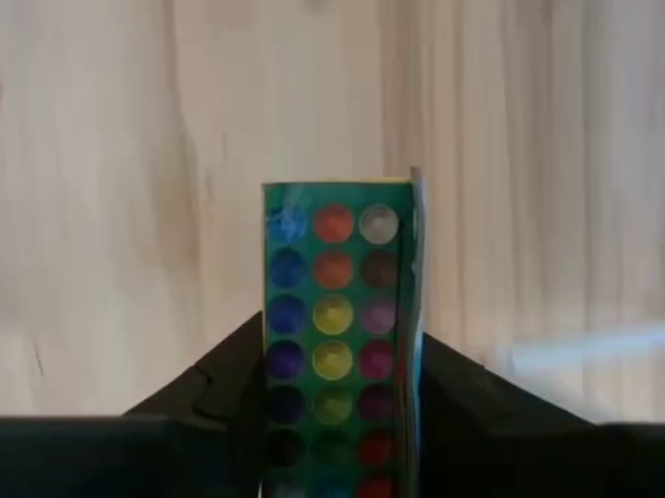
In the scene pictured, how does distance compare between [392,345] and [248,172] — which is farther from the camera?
[248,172]

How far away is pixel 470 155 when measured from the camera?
285 millimetres

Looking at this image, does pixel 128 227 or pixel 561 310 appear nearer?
pixel 128 227

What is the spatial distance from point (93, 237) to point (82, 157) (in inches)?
1.62

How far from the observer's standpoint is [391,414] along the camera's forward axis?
8.3 centimetres

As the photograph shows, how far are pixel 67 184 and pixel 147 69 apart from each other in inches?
2.83

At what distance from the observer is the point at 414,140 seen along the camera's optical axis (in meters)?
0.273

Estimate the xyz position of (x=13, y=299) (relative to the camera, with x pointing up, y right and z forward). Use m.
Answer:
(-0.026, -0.162, 0.212)

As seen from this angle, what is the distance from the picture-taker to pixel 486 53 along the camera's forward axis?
11.13 inches

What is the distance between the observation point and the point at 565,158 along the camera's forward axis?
0.307 meters

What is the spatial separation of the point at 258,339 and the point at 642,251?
1.110ft

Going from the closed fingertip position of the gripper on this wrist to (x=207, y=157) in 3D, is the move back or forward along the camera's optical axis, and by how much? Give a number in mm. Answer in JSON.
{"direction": "forward", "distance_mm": 127}

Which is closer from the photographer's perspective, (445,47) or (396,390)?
(396,390)

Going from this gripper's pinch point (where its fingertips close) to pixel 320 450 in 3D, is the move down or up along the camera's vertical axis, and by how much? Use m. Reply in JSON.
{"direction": "down", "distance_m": 0.017}

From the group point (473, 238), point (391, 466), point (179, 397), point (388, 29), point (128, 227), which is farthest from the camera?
point (473, 238)

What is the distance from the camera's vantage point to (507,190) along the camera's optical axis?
0.971ft

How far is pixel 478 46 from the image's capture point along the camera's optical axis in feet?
0.920

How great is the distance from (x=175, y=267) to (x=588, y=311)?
0.276m

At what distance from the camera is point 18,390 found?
0.711ft

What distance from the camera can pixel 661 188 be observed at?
33.4 cm

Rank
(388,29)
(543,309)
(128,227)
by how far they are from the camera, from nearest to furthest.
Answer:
(128,227)
(388,29)
(543,309)

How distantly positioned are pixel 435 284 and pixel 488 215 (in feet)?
0.182

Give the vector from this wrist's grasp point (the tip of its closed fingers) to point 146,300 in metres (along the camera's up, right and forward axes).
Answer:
(-0.009, -0.100, 0.123)

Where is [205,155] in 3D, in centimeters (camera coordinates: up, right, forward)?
(5.0, -6.8, 23.6)

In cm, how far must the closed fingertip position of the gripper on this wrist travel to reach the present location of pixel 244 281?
14.8

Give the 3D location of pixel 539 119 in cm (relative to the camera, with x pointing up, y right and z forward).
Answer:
(8.2, 13.0, 29.9)

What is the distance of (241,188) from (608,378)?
0.289m
